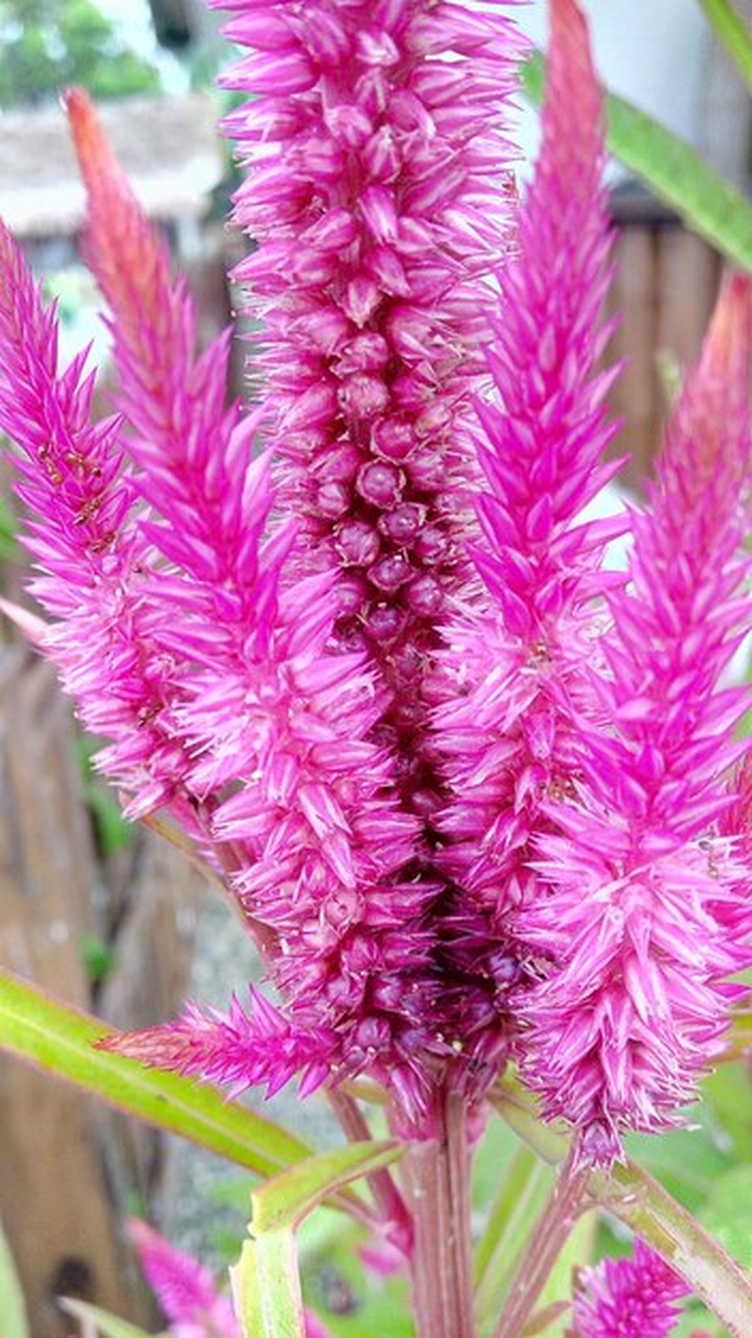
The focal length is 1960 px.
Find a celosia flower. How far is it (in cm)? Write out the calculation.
Location: (257, 712)
Edge pixels: (77, 97), (351, 1071)
Span in pixels = sqrt((351 - 77)**2 + (1071 - 97)**2) = 1012 px
Actual span ~ 9.5 cm
Distance from the camera = focal length * actual span / span in pixels = 1960 * 9.5 / 1012 = 18.4 cm
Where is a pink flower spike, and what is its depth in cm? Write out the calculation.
Location: (229, 1046)
Edge pixels: (99, 1044), (332, 1050)
Span in pixels = sqrt((332 - 99)**2 + (1050 - 1044)**2) = 233 px
Actual span ~ 2.3 cm
Distance from the camera = focal length * actual span / span in pixels = 1960 * 2.3 / 233 = 19.3 cm
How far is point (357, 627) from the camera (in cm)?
19.8
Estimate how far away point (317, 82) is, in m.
0.178
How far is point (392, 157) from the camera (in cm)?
17.9
